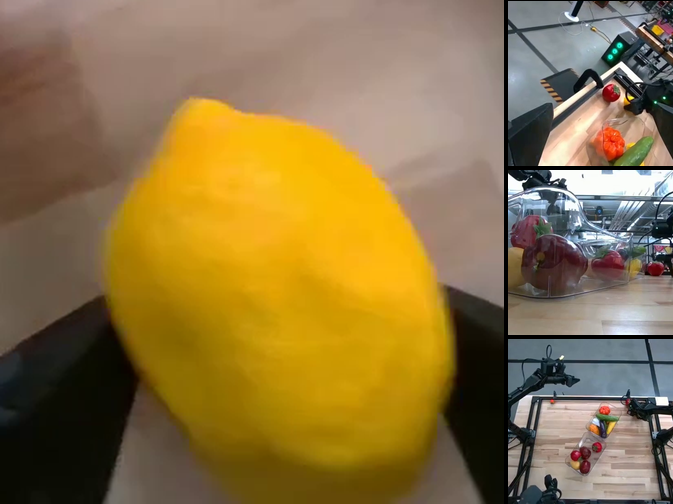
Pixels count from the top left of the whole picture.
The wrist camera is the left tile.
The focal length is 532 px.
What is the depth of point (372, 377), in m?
0.077
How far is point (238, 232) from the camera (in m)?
0.078
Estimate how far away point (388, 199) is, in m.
0.088
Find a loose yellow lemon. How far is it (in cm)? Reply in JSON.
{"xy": [276, 308], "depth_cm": 7.7}
